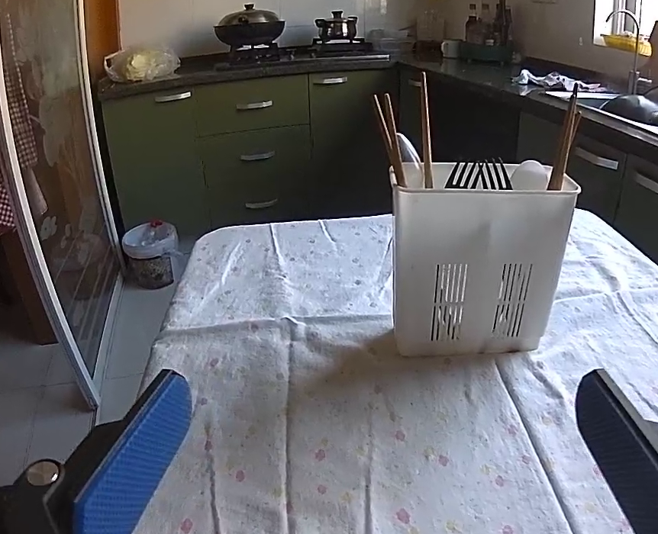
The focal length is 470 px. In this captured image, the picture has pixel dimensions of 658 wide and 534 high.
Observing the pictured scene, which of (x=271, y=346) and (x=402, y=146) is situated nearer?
(x=402, y=146)

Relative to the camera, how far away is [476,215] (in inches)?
12.77

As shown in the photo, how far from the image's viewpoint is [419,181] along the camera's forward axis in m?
0.372

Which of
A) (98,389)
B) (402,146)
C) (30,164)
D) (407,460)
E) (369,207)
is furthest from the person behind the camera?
(369,207)

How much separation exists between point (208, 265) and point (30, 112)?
3.055 ft

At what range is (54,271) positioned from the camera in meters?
1.158

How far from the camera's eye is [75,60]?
4.592 feet

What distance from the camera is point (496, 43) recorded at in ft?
5.860

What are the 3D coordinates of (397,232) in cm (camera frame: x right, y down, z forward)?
(5.0, -2.5, 34.2)

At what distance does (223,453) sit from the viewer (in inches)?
12.58

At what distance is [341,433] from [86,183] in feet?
5.139

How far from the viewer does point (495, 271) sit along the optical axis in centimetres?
34.8

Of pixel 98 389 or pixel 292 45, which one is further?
pixel 292 45

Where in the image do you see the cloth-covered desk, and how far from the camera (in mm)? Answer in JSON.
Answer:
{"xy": [370, 508], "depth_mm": 275}

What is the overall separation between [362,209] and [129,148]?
109.6 cm

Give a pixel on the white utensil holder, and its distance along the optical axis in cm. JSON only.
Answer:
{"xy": [481, 264], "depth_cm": 34.6}

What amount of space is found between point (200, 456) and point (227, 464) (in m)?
0.023

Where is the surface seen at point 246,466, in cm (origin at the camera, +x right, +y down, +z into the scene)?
(-6.1, 14.1, 30.9)

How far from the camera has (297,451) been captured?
1.049 feet
